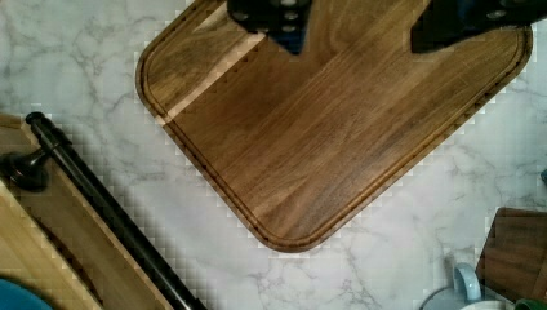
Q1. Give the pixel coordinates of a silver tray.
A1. This image doesn't seem to have a silver tray in it.

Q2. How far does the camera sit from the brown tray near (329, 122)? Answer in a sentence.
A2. The picture puts the brown tray near (329, 122) at a depth of 453 mm.

